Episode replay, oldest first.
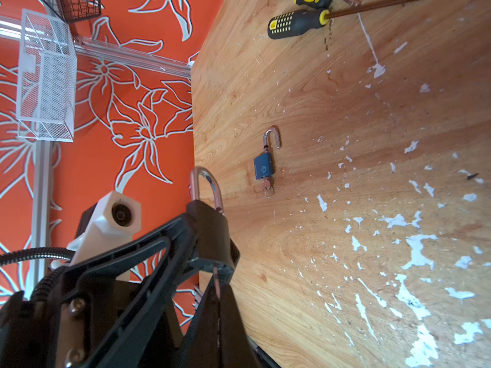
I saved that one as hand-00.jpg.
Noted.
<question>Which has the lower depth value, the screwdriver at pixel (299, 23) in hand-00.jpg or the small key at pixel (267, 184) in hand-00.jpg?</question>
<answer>The screwdriver</answer>
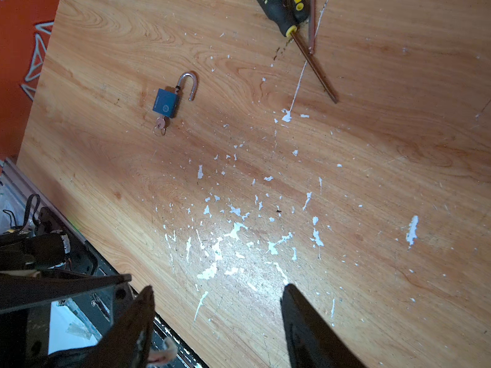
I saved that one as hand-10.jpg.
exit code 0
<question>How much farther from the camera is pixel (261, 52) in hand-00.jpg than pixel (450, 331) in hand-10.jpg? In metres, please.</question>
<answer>0.141 meters</answer>
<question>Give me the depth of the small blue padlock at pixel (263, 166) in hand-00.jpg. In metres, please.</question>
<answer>About 0.348 meters</answer>
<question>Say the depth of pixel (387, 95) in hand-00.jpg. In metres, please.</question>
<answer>About 0.210 meters</answer>
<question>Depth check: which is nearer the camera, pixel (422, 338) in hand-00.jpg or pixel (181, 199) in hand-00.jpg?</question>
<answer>Pixel (422, 338) in hand-00.jpg</answer>
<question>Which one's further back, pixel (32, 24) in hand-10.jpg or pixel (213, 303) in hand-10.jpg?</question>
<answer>Pixel (32, 24) in hand-10.jpg</answer>
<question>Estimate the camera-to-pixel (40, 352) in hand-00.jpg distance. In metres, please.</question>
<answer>About 0.085 meters</answer>
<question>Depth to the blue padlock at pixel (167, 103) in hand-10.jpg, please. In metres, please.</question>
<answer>About 0.306 meters</answer>
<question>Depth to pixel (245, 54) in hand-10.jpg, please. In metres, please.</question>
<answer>About 0.283 meters</answer>
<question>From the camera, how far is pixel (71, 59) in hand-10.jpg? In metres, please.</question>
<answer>About 0.386 meters</answer>
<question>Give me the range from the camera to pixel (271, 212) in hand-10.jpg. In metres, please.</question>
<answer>About 0.277 meters</answer>
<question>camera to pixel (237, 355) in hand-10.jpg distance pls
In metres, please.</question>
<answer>About 0.293 meters</answer>
